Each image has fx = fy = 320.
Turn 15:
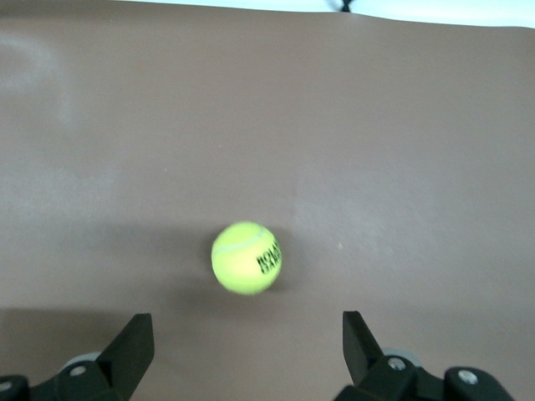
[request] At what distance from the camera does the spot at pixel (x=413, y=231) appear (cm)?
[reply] 34.5 cm
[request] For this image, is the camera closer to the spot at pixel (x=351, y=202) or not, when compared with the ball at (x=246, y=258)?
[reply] no
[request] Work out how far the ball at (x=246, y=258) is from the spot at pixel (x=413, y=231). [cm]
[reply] 18.4 cm
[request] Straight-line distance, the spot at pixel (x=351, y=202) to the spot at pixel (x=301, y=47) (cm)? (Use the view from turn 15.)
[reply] 18.9 cm
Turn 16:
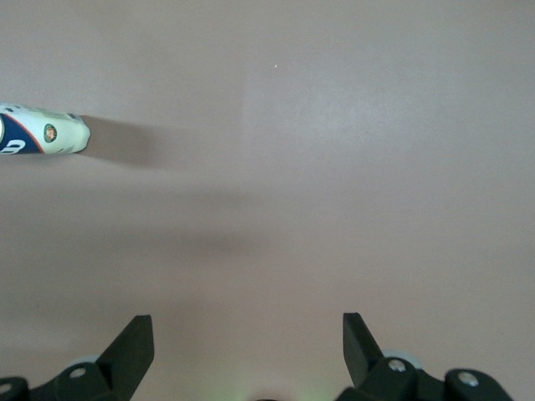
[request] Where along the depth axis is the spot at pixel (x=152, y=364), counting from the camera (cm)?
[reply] 68.6 cm
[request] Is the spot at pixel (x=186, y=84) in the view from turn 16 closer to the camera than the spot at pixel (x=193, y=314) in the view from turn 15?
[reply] no
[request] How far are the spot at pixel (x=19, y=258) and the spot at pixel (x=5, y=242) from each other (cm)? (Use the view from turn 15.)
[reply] 2.6 cm
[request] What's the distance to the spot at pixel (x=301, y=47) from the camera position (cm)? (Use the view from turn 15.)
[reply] 37.2 cm
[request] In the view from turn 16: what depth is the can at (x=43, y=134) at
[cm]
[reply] 48.1 cm
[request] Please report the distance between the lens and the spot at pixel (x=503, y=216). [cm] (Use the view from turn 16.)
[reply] 61.0 cm
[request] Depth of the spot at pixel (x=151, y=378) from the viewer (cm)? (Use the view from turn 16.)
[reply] 69.2 cm
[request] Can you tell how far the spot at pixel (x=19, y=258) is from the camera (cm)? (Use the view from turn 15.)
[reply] 36.1 cm
